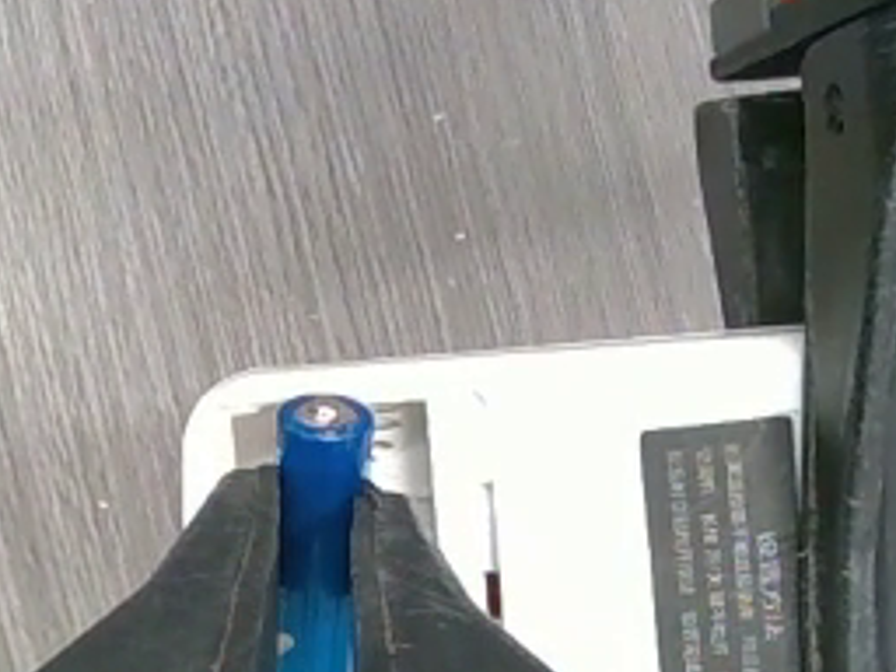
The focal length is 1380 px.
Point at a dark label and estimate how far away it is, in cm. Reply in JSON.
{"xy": [719, 481], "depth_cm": 15.0}
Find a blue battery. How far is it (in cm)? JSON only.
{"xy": [320, 428], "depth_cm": 13.7}
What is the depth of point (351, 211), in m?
0.379
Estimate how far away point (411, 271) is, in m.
0.383
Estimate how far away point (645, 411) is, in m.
0.150
